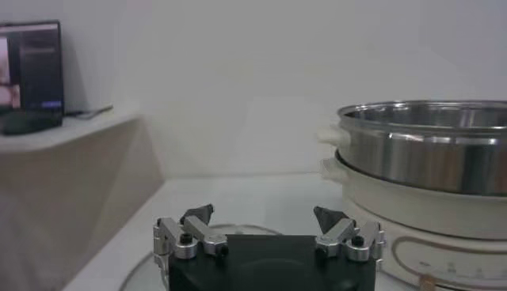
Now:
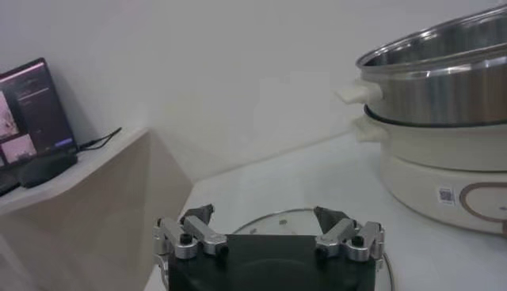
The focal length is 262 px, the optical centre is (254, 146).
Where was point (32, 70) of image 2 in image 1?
[44, 29]
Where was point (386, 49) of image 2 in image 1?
[365, 107]
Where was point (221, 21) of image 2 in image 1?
[235, 41]
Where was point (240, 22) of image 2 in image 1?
[252, 47]
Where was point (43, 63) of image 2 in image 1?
[57, 26]
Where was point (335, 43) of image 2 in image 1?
[329, 90]
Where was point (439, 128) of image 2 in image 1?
[388, 182]
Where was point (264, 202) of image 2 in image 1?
[227, 212]
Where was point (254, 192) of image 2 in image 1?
[220, 202]
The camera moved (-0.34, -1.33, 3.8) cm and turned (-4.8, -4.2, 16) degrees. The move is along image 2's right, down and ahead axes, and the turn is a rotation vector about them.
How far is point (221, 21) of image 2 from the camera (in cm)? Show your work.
In image 1: (235, 41)
Lens distortion: small
Without the rotation = (235, 41) rotated by (4.8, 4.2, -16) degrees = (222, 23)
Disparity in y = 23 - 21 = 2 px, too small to triangulate
Estimated depth: about 62.5 cm
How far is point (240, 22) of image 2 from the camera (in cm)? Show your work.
In image 1: (252, 47)
Lens distortion: small
Without the rotation = (252, 47) rotated by (4.8, 4.2, -16) degrees = (240, 23)
Disparity in y = 23 - 22 = 1 px, too small to triangulate
Estimated depth: about 62.5 cm
